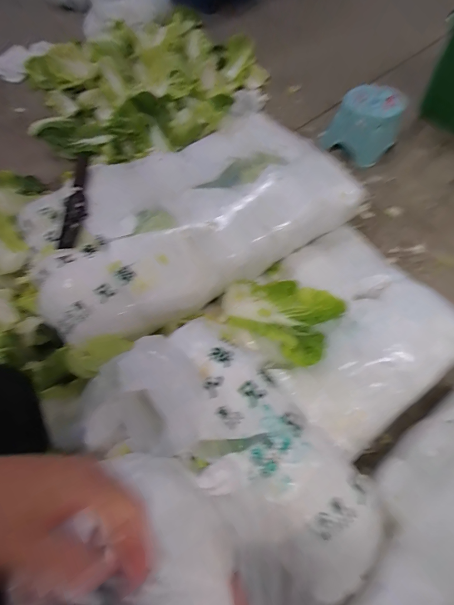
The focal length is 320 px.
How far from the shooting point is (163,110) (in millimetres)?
1181

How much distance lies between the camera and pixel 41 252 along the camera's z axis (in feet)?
2.314

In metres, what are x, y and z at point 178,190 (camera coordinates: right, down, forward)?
(-0.116, -0.269, 0.768)

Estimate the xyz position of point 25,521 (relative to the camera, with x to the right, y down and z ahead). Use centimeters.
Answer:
(-13.5, 14.6, 21.3)

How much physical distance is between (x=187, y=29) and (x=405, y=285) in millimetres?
1312

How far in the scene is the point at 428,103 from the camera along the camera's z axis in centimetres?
122.2

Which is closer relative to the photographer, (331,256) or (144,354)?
(144,354)

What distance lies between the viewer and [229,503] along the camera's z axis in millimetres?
461

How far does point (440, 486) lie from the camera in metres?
0.552

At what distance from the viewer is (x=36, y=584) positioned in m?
0.426

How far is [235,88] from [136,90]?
0.443m

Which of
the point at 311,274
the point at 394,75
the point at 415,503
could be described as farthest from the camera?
the point at 394,75

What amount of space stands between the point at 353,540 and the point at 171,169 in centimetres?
78.8

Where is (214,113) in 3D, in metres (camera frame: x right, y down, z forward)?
(-0.051, -0.748, 1.267)

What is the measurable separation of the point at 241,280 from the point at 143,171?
0.338m

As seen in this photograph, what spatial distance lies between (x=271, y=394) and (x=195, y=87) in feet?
4.070

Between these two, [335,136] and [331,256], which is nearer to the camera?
[331,256]

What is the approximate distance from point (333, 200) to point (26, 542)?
0.846m

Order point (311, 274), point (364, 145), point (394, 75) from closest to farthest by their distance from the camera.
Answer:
1. point (311, 274)
2. point (364, 145)
3. point (394, 75)

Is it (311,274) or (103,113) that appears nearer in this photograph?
(311,274)

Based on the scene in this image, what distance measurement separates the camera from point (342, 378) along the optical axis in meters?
0.696

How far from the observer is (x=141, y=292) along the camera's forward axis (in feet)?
2.172

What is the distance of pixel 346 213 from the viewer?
87.0 centimetres
